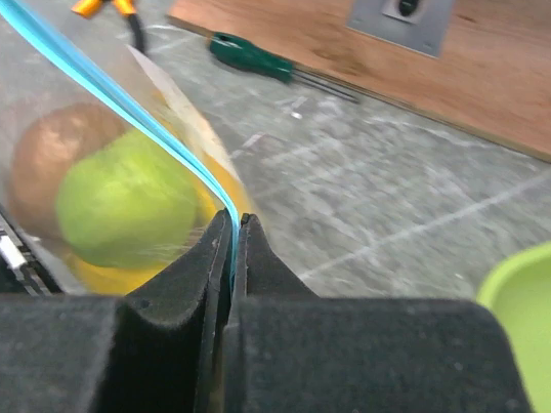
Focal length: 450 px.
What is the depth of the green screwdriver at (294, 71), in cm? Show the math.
Actual size ≈ 13.9 cm
Edge pixels: (209, 43), (344, 88)
Size in the image = √((344 − 209)² + (88 − 43)²) = 142 px
Distance from the camera = focal length × actual size / size in the image = 450 × 13.9 / 142 = 44.0 cm
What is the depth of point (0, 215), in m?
0.374
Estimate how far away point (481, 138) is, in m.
0.429
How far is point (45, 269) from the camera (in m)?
0.361
